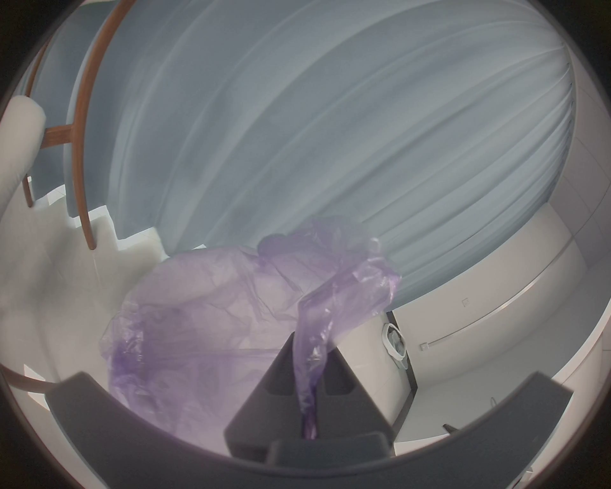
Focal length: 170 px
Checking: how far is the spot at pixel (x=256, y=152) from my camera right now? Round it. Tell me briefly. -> It's 31 centimetres away.
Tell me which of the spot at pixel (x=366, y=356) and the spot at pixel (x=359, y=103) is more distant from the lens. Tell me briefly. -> I'd go with the spot at pixel (x=366, y=356).
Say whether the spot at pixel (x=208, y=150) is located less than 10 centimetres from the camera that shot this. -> Nope.
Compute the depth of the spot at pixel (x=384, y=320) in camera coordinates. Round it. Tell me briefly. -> The depth is 163 centimetres.
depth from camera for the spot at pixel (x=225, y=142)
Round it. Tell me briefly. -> That's 25 centimetres.
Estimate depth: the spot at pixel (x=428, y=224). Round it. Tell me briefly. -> I'd estimate 60 centimetres.
